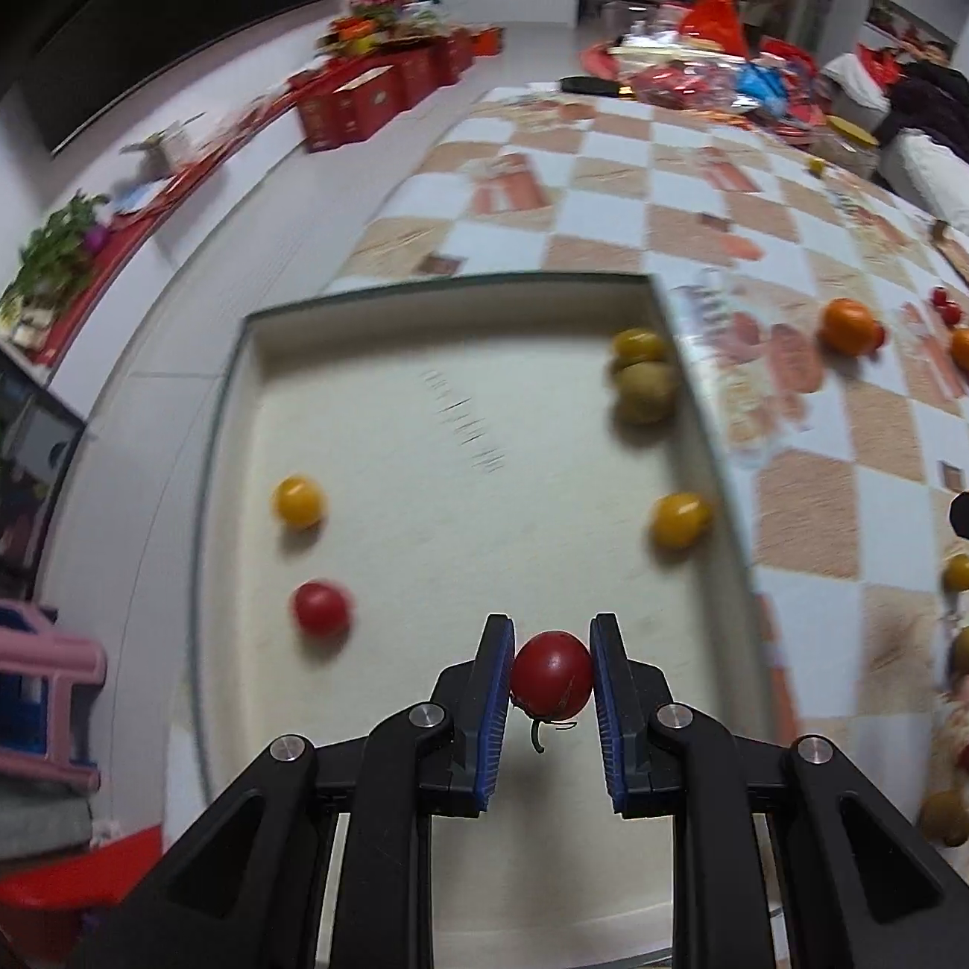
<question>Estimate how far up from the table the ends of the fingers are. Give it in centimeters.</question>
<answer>5cm.</answer>
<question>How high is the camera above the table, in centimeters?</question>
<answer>18cm.</answer>
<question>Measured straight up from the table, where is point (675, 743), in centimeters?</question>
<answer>11cm.</answer>
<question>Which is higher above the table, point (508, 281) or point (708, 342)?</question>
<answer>Point (508, 281).</answer>
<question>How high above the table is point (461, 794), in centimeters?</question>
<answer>11cm.</answer>
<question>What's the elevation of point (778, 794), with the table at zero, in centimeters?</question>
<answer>11cm.</answer>
